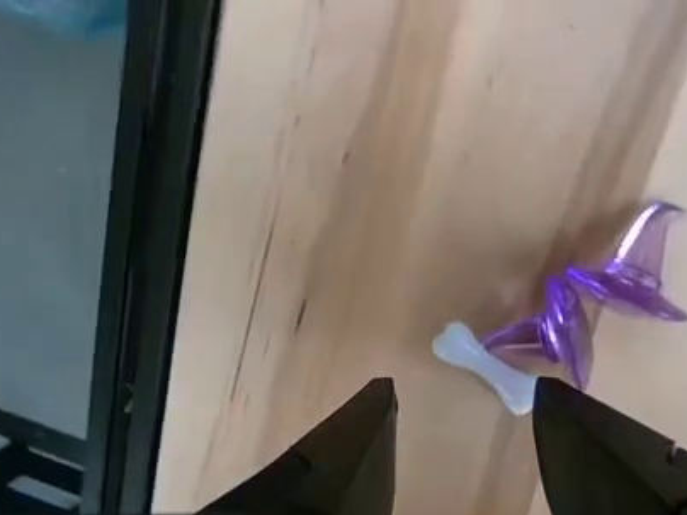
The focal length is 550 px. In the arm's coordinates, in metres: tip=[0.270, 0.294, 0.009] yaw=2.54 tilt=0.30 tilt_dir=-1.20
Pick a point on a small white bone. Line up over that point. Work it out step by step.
Small white bone: pixel (461, 350)
Going straight down, the gripper lands at: (482, 379)
Offset right in the picture ≈ -0.005 m
Offset up in the picture ≈ 0.007 m
Picture right, in the arm's axes = (cos(yaw), sin(yaw)) = (cos(2.54), sin(2.54)) = (-0.824, 0.566)
Picture up, in the arm's axes = (-sin(yaw), cos(yaw)) = (-0.566, -0.824)
Move = offset right × picture right + offset up × picture up = -0.005 × (-0.824, 0.566) + 0.007 × (-0.566, -0.824) = (0.000, -0.009) m
Target = tip + move = (0.270, 0.294) + (0.000, -0.009) = (0.270, 0.285) m
Distance to move = √(0.000² + (-0.009)²) = 0.009 m
Already lined up (within 0.02 m)? 0.009 < 0.02, so yes
